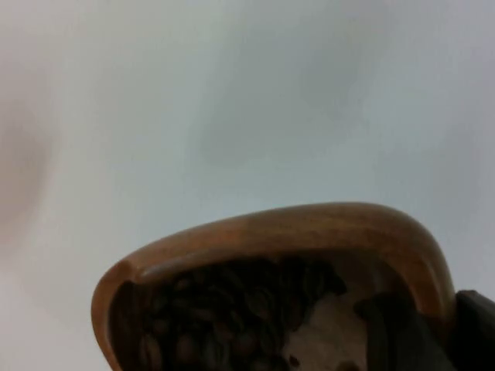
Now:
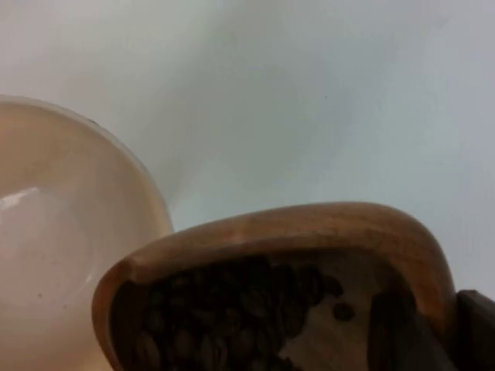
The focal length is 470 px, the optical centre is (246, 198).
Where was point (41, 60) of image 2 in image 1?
out of view
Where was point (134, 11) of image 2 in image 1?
out of view
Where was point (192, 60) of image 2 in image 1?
[27, 32]
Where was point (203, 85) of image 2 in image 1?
[45, 51]
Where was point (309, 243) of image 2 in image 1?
on the gripper
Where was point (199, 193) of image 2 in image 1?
[78, 157]
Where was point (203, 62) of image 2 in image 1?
[38, 29]
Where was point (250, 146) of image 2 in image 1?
[109, 93]
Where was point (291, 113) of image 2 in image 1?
[138, 42]
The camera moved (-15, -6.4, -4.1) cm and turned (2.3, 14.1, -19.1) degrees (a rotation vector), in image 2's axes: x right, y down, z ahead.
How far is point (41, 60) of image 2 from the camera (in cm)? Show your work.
In image 1: out of view, so can't triangulate
Depth ≈ 33.0 cm
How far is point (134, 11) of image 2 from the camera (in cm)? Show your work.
In image 1: out of view, so can't triangulate
Depth ≈ 33.9 cm
